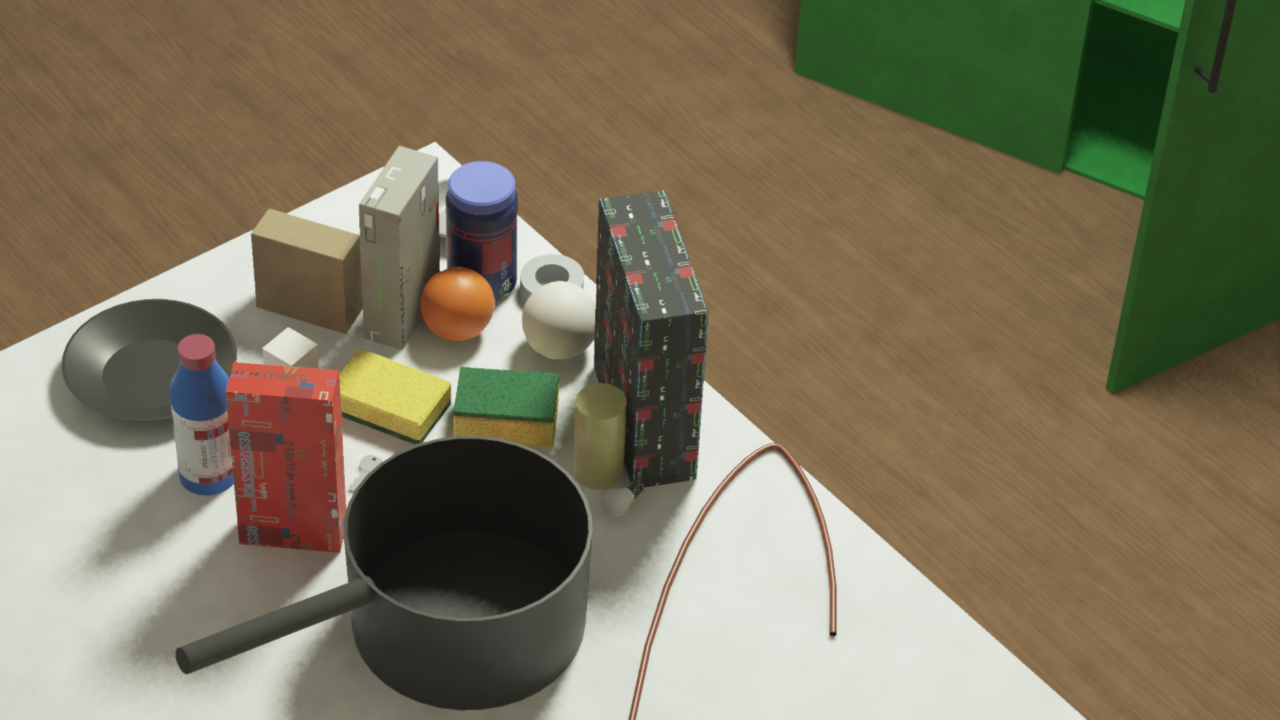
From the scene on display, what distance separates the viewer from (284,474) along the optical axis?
8.060ft

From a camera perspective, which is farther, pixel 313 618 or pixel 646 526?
pixel 646 526

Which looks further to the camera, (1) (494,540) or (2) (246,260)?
(2) (246,260)

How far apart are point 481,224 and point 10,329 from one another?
142.4cm

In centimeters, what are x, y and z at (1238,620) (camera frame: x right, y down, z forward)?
(72.9, 31.7, 362.9)

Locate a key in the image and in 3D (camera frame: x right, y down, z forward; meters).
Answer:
[364,468], at (-0.239, 0.094, 2.586)

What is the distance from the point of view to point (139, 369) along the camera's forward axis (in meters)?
2.662

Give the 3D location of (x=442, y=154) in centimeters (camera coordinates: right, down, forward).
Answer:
(-19.1, -19.9, 288.9)

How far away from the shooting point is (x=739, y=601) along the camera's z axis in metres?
2.498

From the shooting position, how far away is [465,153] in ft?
13.758

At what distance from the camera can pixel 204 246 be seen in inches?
159.01

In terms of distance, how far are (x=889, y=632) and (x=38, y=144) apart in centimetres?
206.4

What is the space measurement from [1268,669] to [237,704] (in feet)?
5.238

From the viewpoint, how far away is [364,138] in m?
4.209

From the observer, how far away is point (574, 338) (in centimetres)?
265.2

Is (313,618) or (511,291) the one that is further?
(511,291)

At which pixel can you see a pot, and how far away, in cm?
(455, 562), 251.2 cm

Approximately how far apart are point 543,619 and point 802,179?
190.4 cm

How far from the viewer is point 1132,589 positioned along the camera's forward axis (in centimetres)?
365.9
